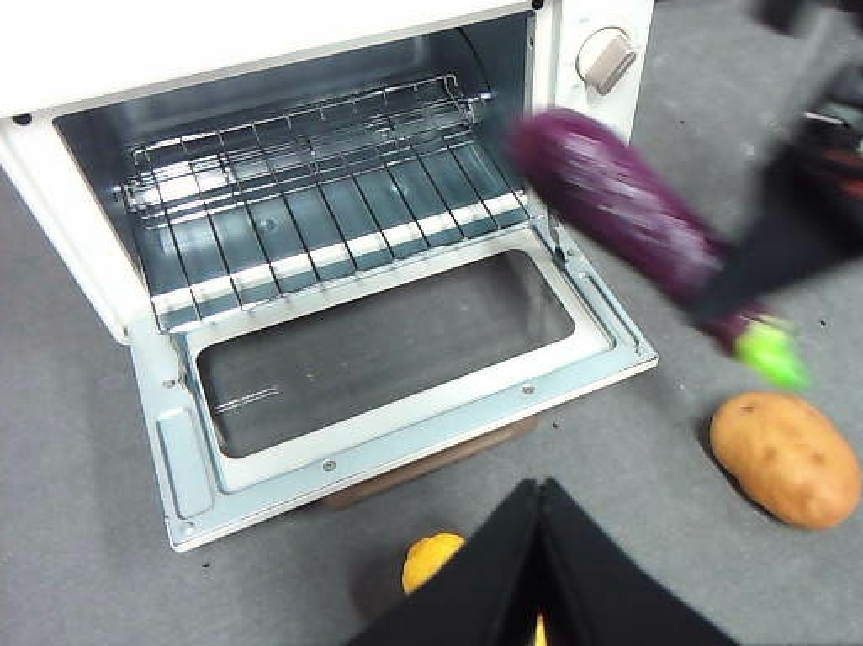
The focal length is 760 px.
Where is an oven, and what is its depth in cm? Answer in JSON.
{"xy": [264, 174], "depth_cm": 56.9}
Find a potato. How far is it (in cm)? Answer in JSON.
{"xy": [784, 451], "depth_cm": 42.9}
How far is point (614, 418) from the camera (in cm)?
50.2
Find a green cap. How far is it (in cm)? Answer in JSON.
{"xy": [766, 349], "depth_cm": 29.4}
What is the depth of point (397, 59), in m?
0.64
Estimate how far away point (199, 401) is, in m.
0.44
